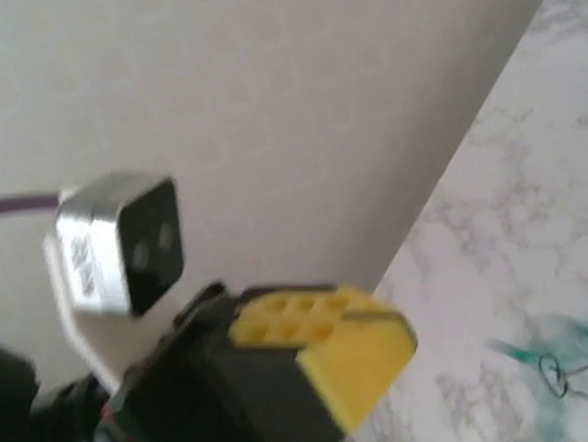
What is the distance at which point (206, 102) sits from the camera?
2.117 ft

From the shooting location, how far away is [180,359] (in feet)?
0.739

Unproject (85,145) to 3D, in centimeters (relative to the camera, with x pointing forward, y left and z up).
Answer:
(61.9, 19.5, 7.0)

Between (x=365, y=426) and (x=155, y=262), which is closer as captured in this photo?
(x=155, y=262)

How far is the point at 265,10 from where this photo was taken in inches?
25.07

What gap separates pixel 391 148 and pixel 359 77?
9.0 cm

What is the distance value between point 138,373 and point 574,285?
1.236 feet

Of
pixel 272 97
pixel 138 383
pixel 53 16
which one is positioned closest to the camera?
pixel 138 383

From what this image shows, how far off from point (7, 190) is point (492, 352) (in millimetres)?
462

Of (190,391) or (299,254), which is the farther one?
(299,254)

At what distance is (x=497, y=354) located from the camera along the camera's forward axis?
515mm

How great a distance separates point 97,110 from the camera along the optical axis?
613mm

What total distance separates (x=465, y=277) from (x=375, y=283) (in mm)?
201

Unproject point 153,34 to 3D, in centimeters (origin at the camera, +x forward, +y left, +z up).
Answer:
(61.0, 12.8, 17.1)

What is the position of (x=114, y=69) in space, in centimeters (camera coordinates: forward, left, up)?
(60.7, 16.3, 13.8)

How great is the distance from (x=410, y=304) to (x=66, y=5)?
0.421 metres

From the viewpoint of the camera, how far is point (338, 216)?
2.407 feet

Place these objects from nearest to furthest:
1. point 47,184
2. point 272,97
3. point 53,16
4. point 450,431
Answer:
point 450,431
point 53,16
point 47,184
point 272,97

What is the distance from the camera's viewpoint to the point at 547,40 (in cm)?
62.8

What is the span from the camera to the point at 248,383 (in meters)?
0.213

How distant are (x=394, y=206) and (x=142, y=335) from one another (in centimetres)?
54.9

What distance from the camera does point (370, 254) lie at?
76.1 cm

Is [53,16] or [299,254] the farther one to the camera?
[299,254]
